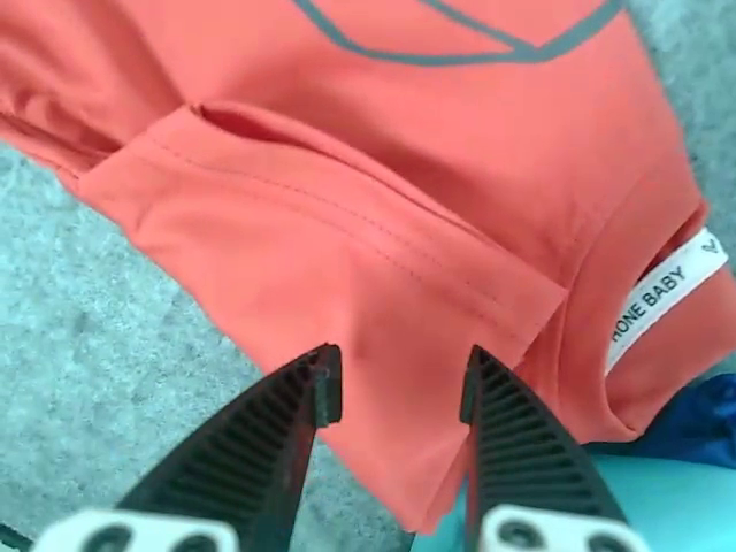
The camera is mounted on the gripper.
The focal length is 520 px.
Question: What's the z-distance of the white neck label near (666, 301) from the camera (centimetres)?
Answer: about 14.9 centimetres

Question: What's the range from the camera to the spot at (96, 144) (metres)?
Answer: about 0.141 metres

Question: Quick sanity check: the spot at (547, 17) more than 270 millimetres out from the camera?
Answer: no

